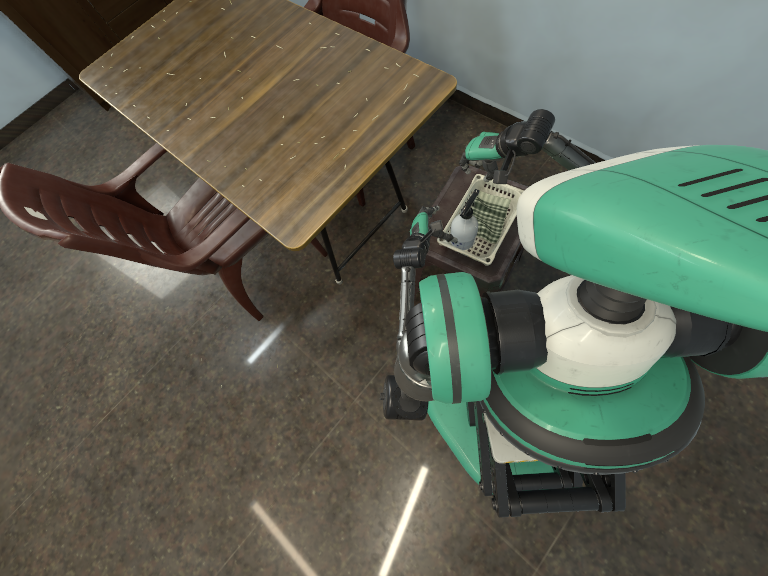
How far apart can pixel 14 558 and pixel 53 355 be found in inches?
34.48

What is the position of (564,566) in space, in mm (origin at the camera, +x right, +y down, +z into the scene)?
(637, 983, 1218)

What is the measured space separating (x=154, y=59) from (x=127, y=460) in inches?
66.68

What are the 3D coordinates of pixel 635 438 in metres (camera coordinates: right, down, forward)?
(0.339, 0.203, 0.465)

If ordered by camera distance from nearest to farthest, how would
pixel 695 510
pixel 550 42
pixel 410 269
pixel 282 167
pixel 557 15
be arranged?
pixel 410 269 → pixel 282 167 → pixel 695 510 → pixel 557 15 → pixel 550 42

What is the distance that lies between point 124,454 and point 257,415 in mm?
636

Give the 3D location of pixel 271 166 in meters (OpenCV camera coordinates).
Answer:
(-0.347, -0.374, 1.063)

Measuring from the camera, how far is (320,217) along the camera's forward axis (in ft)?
3.19

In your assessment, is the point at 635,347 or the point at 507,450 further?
the point at 507,450

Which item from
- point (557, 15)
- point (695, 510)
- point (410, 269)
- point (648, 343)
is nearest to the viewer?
point (648, 343)

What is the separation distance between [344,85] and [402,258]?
2.285 feet

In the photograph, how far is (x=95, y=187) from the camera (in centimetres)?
125.8

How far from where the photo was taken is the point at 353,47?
1.21m

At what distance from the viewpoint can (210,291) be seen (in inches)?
71.00

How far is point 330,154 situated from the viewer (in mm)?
1048

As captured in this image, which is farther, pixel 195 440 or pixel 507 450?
pixel 195 440

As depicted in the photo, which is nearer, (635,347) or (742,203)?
(742,203)

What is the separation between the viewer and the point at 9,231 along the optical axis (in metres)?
2.15

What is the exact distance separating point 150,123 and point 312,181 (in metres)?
0.68

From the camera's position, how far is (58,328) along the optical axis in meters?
1.85

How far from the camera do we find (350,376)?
1.55 meters

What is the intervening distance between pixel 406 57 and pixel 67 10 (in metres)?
2.25

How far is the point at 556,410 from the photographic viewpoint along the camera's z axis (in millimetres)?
499
